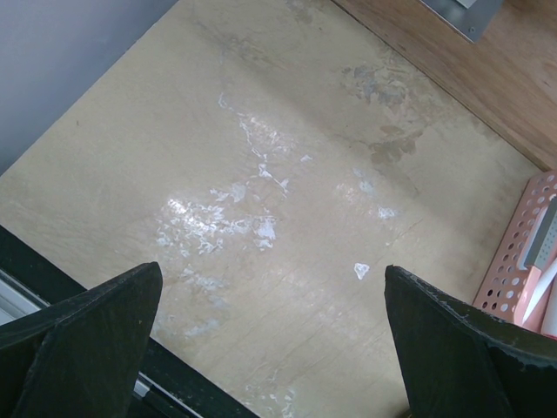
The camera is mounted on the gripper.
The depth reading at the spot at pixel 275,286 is 387 mm.
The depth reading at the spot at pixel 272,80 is 416 mm.
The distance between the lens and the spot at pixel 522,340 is 73 mm.
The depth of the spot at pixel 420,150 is 433 mm.
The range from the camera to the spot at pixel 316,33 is 432 mm.
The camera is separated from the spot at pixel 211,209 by 388 mm.
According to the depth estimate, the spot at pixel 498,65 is 452 mm from the camera.
